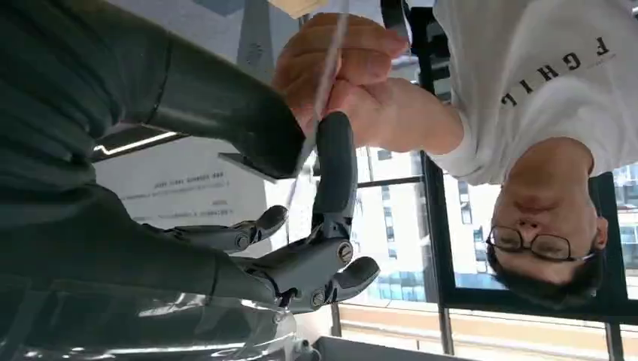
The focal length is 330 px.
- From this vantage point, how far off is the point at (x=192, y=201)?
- About 3.753 meters
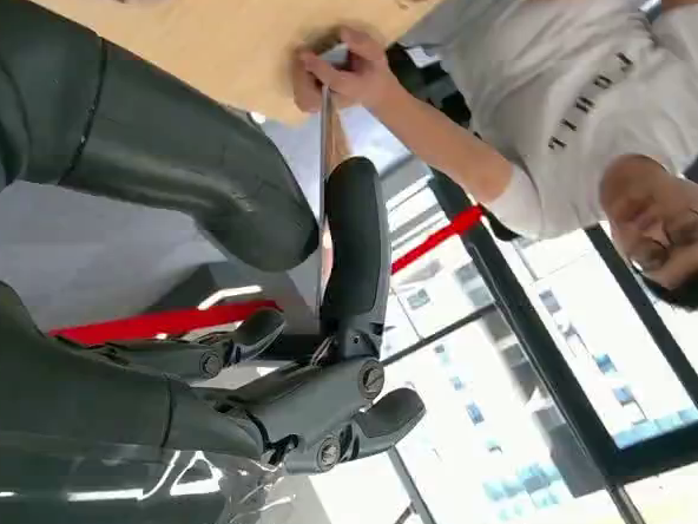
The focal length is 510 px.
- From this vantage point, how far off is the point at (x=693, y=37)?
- About 0.887 meters
